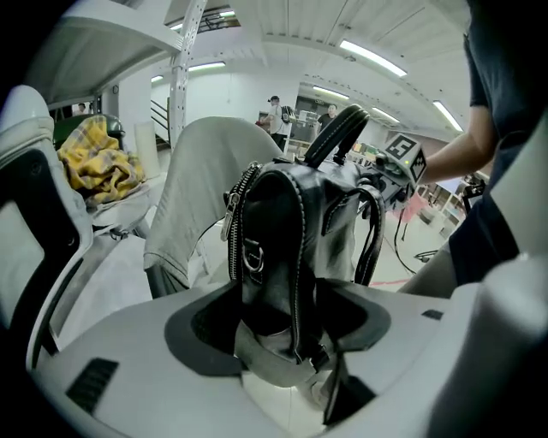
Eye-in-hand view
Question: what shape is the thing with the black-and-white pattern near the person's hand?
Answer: Roughly a cube

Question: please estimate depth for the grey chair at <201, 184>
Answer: 10.6 inches

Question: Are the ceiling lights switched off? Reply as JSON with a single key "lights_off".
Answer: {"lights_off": false}

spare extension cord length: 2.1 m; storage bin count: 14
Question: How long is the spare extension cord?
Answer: 2.1 m

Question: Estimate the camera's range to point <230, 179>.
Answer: 13.4 inches

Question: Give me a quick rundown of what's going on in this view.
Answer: A black bag with a zipper and handles stands upright right in front of the gripper. Someone's arm reaches in from the right beside a device with a black-and-white marker cube on it. Behind that is a bright indoor workspace with shelving, a yellow plaid cloth and a few people in the distance.

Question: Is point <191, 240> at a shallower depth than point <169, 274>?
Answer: no

